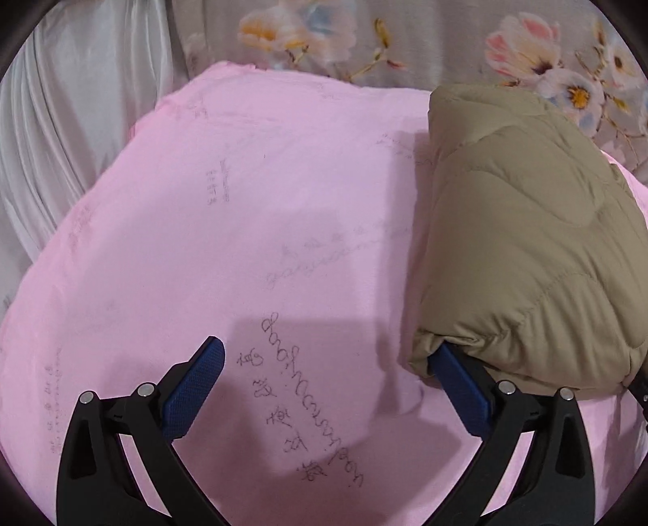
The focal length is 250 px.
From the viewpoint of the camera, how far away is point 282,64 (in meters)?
0.431

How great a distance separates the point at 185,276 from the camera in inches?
6.42

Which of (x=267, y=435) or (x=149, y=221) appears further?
(x=149, y=221)

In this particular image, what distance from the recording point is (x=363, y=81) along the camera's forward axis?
0.428 meters

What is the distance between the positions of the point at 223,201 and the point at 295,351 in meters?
0.154

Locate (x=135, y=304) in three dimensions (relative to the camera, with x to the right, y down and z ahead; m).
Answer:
(-0.144, 0.031, 0.149)

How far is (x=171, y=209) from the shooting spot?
0.209 m

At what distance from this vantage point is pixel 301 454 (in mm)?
93

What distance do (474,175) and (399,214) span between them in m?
0.087

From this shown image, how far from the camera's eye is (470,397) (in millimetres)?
65

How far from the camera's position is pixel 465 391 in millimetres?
70

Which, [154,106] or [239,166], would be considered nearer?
[239,166]

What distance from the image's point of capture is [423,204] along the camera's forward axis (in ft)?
0.671

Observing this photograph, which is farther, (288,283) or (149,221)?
(149,221)

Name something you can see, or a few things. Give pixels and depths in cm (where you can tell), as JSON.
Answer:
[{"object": "floral grey bedcover", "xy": [405, 36]}, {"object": "tan quilted puffer jacket", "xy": [522, 242]}, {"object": "pink sheet", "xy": [251, 211], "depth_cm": 20.3}]

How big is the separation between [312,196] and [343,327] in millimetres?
123

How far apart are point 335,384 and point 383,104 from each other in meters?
0.412

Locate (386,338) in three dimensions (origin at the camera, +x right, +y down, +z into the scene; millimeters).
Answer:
(35, 42, 132)
